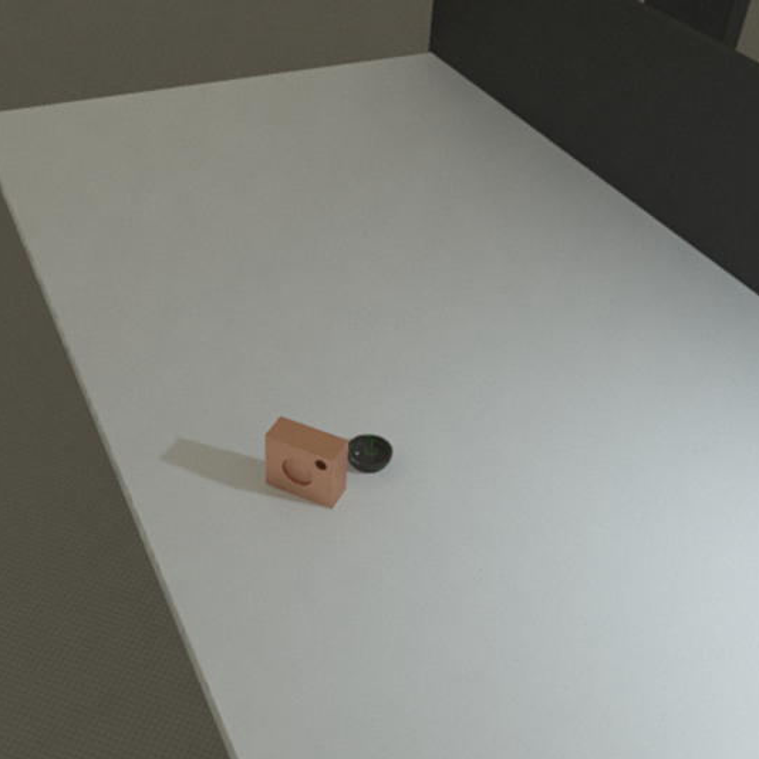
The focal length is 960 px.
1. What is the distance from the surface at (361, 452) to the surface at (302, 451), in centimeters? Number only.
12
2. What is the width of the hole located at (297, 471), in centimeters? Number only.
4
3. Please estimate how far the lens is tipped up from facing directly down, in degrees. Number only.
51
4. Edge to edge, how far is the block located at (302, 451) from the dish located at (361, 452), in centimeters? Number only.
3
